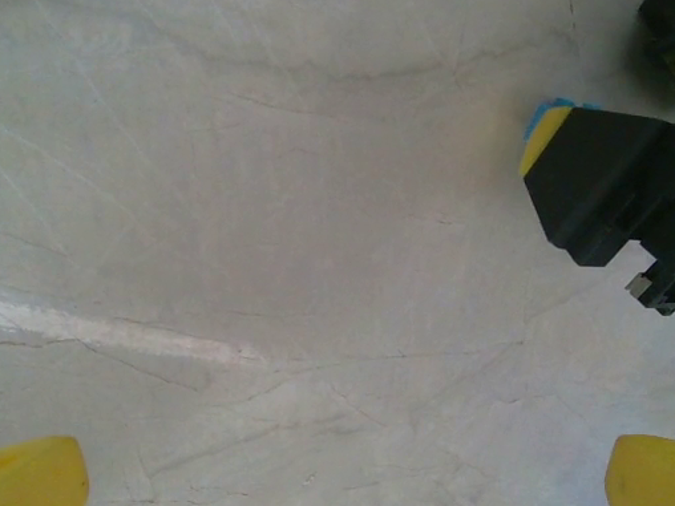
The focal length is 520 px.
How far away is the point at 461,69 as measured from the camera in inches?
8.98

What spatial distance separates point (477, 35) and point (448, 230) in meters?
0.092

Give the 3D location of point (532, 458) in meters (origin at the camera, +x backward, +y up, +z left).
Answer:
(-0.419, -0.169, -0.159)

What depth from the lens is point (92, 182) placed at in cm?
17.9

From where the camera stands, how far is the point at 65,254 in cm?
18.5

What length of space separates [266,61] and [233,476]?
20.5 centimetres

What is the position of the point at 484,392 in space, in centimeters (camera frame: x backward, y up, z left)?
(-34.5, -9.3, -9.8)

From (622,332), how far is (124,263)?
14.45 inches

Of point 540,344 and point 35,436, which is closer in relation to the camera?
point 35,436

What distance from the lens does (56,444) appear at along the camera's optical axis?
0.084 metres

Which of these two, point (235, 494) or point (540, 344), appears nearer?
point (235, 494)

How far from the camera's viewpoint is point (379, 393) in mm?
296

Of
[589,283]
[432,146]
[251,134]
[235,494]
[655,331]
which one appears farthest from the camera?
[655,331]

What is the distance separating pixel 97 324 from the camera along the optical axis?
0.660 feet

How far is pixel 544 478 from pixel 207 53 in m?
0.439

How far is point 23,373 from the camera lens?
19.6 cm

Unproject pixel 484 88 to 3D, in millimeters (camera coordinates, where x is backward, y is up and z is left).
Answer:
(-238, 75, -67)

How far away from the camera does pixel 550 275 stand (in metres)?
0.323

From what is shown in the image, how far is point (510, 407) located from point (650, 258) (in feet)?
0.480

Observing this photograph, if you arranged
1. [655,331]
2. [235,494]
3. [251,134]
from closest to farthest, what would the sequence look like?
[251,134] < [235,494] < [655,331]

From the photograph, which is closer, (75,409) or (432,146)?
(75,409)

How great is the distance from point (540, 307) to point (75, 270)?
26.8cm

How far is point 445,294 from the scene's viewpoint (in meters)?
0.286
